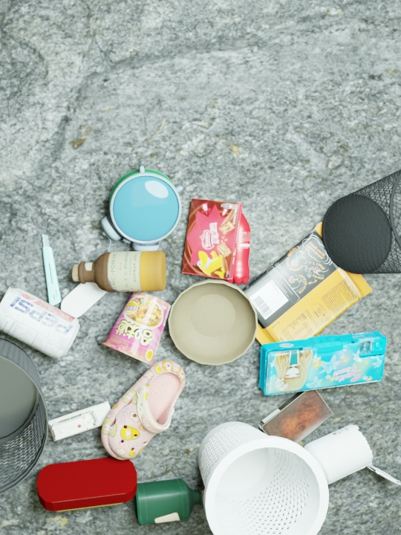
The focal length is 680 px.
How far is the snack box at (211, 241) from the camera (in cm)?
118.5
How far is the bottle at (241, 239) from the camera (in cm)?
119.9
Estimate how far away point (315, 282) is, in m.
1.206
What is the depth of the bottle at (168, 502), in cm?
120.8
